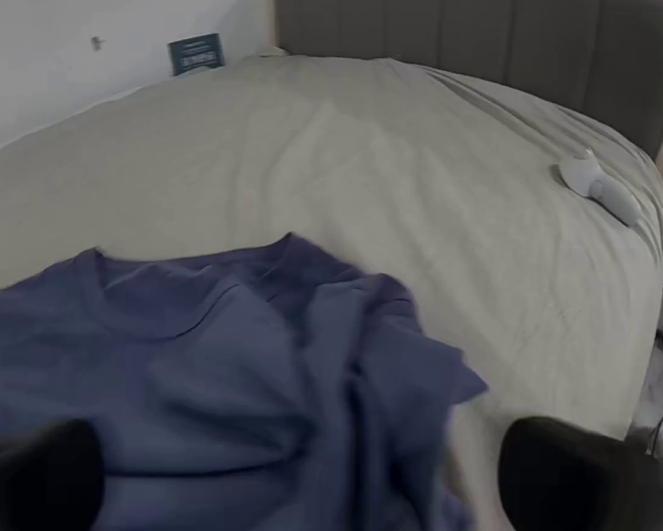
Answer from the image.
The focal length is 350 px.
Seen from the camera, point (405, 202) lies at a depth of 13.9 inches.
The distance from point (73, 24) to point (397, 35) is 34.4 inches.
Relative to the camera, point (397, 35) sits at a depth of 27.6 inches.
